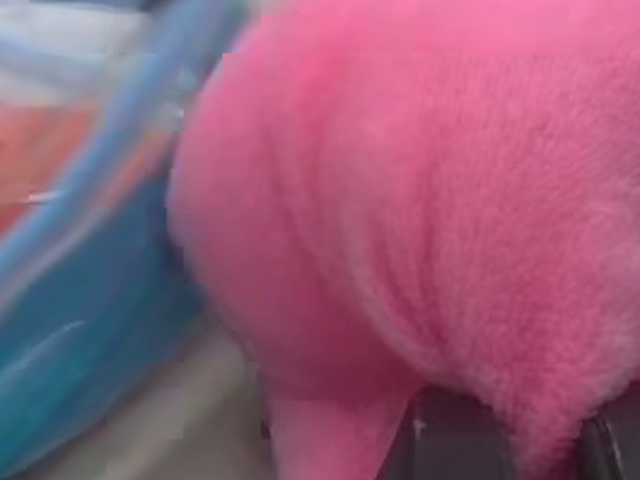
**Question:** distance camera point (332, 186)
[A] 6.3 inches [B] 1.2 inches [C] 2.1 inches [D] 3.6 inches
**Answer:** [D]

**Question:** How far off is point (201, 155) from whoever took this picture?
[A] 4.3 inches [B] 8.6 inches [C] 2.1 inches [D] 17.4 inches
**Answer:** [A]

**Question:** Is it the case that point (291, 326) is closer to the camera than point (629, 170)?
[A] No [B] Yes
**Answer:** [A]

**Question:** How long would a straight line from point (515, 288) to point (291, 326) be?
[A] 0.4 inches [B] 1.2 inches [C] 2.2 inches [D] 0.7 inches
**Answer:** [B]

